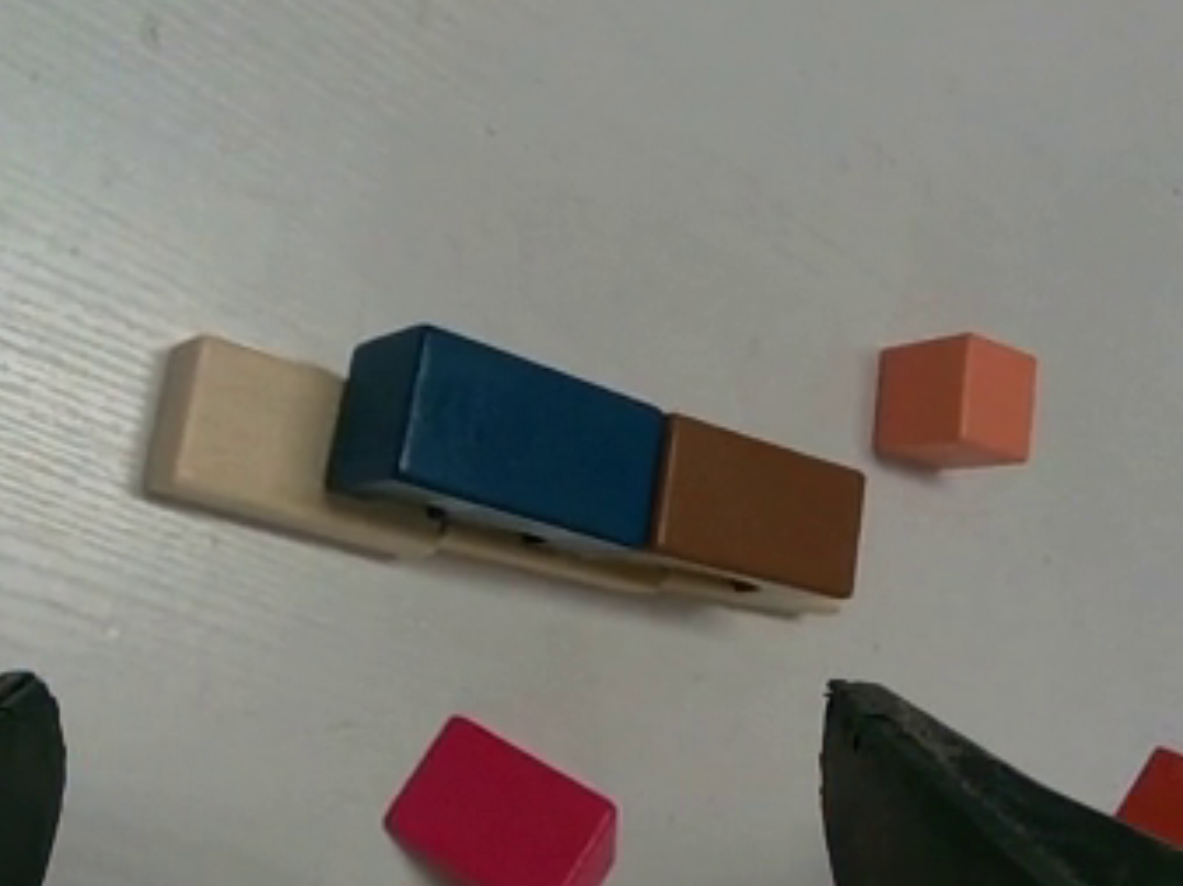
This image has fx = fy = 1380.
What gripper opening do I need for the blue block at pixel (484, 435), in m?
0.03

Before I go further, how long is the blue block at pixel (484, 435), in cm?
6

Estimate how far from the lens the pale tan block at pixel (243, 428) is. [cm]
26

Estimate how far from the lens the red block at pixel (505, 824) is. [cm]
29

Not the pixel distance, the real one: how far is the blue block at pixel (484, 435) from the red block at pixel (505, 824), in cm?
9

